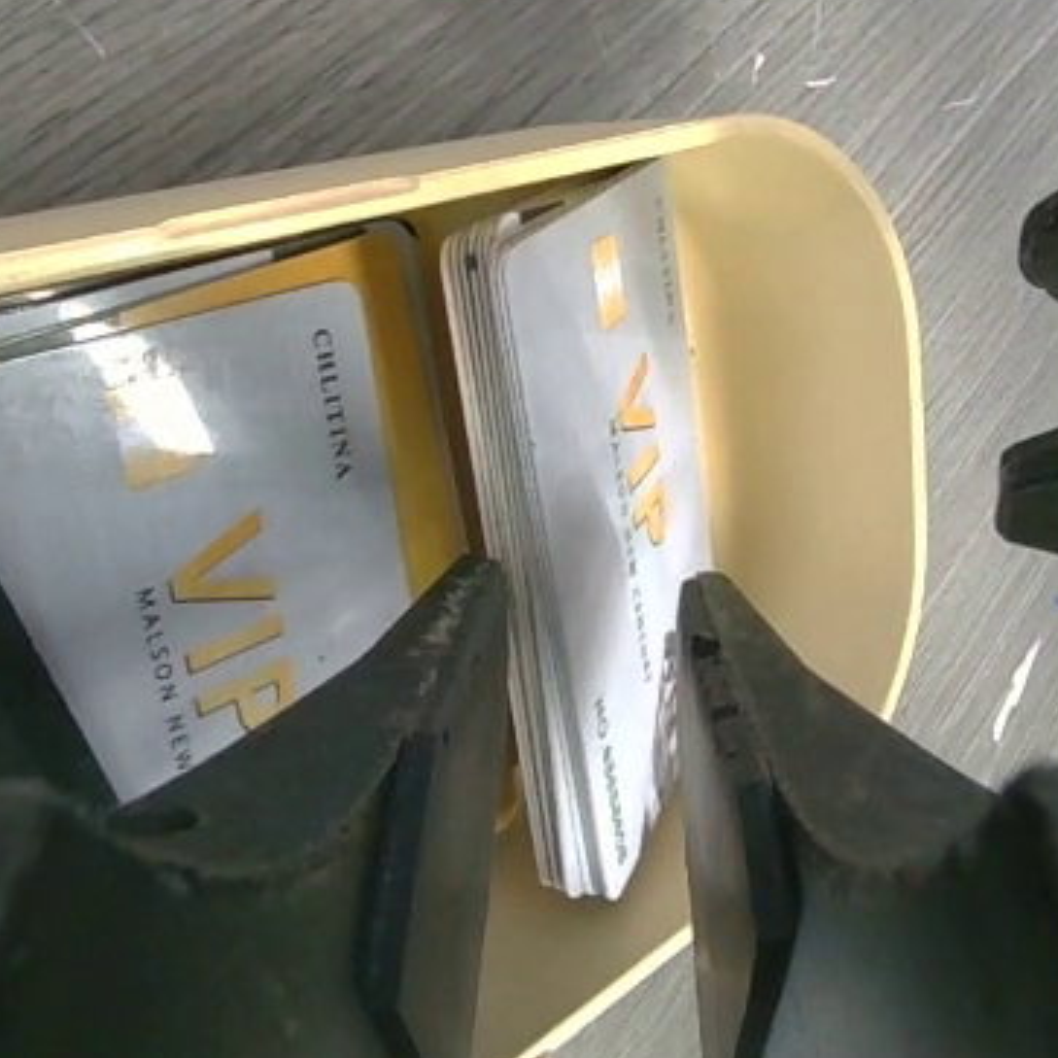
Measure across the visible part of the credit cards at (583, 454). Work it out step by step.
Actual size ≈ 8.7 cm
Edge pixels: (555, 205), (632, 871)
Apparent size = √((632 − 555)² + (871 − 205)²) = 670 px
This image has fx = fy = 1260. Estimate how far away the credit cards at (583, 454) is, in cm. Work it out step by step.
Depth = focal length × actual size ÷ apparent size = 1260 × 8.7 ÷ 670 = 16.4 cm
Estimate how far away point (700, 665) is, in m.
0.11
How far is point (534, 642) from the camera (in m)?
0.15
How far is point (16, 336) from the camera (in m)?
0.12
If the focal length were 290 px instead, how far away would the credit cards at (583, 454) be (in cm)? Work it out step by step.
Depth = focal length × actual size ÷ apparent size = 290 × 8.7 ÷ 670 = 3.8 cm
